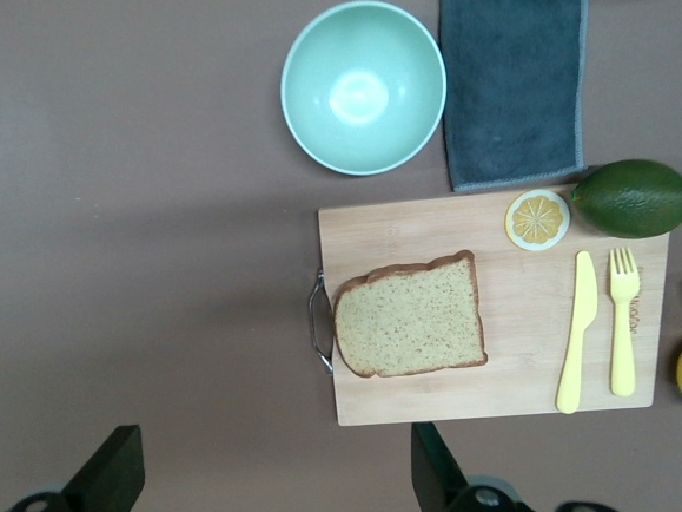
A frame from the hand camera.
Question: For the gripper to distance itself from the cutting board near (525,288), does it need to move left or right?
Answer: Left

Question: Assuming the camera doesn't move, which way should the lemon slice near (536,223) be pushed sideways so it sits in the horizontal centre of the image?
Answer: Left

